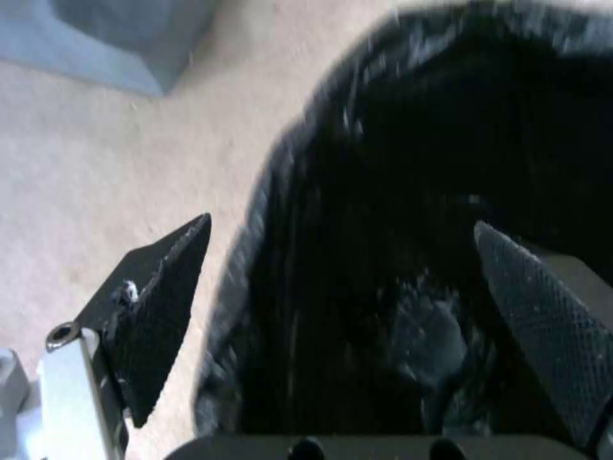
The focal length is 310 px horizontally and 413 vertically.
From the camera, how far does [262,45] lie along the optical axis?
574 millimetres

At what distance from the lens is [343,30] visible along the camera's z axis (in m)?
0.547

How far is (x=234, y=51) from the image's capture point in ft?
1.918

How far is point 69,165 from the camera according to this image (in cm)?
56.7

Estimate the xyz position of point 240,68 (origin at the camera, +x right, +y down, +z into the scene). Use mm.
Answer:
(-119, -223, 566)

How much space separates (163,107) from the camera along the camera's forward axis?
0.570 metres

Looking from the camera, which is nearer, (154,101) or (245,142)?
(245,142)

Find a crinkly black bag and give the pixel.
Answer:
(408, 192)

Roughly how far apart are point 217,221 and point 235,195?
0.040 metres

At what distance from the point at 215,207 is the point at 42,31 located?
1.366 feet

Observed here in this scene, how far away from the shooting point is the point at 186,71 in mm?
591

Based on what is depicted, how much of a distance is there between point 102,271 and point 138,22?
0.278 metres

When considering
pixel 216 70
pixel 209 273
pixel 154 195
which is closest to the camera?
pixel 209 273

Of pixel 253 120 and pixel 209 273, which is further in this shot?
pixel 253 120

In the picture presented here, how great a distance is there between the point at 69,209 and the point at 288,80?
1.344 ft

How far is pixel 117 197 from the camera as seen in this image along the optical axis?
0.520 m

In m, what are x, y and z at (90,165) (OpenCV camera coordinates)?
(-0.387, -0.091, 0.557)

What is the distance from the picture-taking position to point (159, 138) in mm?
546
